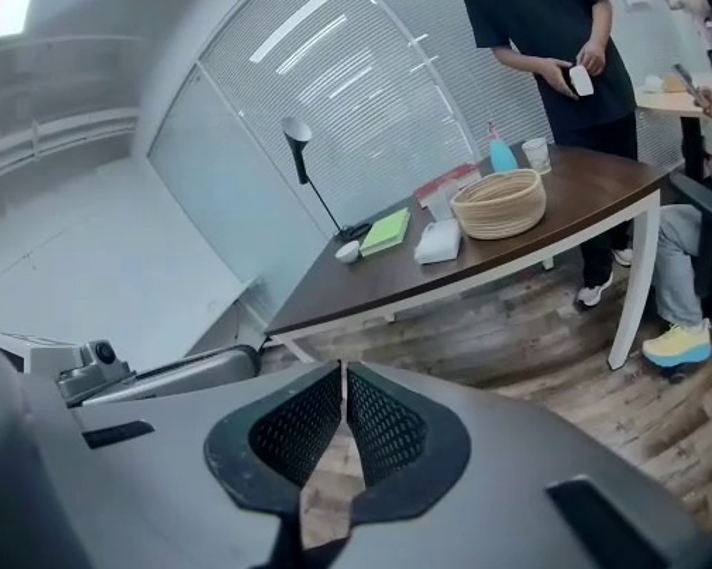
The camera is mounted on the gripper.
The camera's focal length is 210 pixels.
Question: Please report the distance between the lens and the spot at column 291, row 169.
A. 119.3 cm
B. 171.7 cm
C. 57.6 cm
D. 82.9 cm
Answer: A

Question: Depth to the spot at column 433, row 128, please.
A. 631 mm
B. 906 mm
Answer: B

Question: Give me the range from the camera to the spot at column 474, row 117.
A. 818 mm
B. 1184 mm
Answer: A

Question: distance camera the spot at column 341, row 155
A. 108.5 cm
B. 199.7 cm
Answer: A

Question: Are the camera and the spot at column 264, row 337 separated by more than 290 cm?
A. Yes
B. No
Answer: B

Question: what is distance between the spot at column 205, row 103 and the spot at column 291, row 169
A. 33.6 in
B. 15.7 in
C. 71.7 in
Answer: A

